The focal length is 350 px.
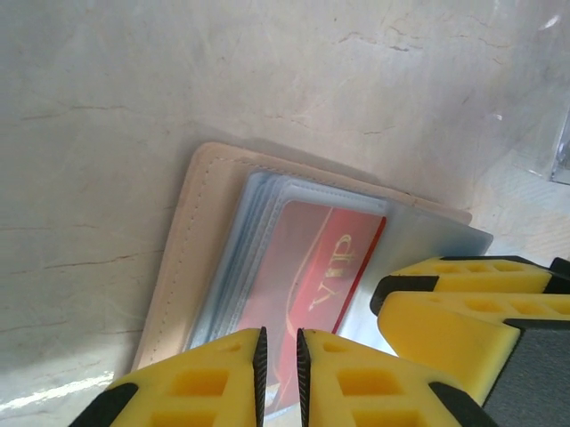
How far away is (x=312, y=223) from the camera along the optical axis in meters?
0.109

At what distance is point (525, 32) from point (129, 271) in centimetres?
19.1

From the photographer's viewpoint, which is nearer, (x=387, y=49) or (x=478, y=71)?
(x=387, y=49)

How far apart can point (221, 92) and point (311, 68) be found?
28 millimetres

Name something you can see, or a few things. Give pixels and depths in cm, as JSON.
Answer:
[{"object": "holder", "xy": [189, 241], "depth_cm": 8.9}, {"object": "red card", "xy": [312, 268], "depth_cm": 11.8}]

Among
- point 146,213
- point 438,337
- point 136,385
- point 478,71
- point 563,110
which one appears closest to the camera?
point 136,385

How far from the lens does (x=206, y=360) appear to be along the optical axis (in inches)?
2.77

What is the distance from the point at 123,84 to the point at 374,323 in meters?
0.143

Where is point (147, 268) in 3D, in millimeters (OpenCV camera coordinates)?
(-33, 13, 88)

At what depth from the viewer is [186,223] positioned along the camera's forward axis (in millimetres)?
87

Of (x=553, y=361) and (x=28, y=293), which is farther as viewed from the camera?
(x=553, y=361)

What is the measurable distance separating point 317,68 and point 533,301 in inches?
3.87

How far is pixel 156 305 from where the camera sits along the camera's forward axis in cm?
9.1

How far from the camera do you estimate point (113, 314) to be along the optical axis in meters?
0.087

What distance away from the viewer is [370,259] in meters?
0.139

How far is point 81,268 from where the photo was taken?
0.077 metres

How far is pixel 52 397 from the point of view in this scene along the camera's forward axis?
0.086m

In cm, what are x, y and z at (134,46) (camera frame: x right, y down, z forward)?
(-2.8, -3.2, 6.6)
